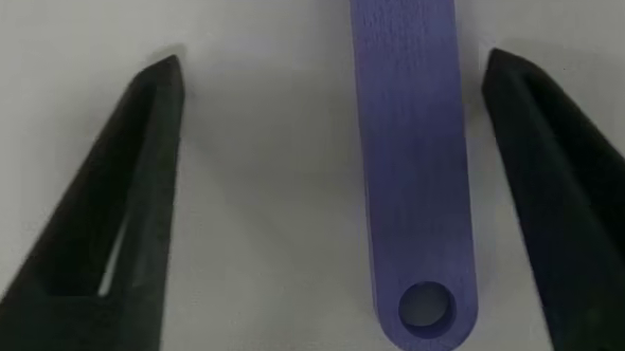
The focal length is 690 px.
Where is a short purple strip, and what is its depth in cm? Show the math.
Location: (410, 108)
Edge pixels: (358, 111), (462, 103)
Apparent span = √((462 − 358)² + (111 − 103)²) = 104 px
True span ≈ 1.7 cm
Distance from the camera = focal length × true span / apparent span = 690 × 1.7 / 104 = 11.3 cm
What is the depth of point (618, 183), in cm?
8.6
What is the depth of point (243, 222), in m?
0.121
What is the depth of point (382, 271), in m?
0.114
